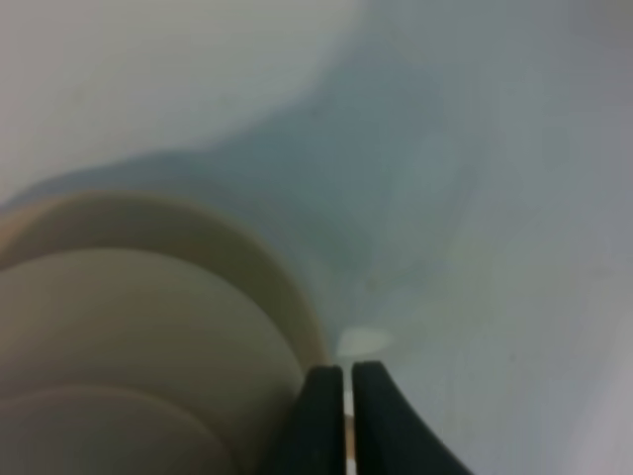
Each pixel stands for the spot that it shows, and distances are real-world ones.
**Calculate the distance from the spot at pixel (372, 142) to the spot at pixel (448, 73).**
1.3 in

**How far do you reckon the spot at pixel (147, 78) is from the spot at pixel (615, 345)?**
6.9 in

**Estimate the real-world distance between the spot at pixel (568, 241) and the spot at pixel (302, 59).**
4.1 in

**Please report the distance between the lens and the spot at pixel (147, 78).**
6.2 in

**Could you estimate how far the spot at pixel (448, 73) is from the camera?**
7.1 in

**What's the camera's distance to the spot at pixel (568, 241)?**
7.8 in

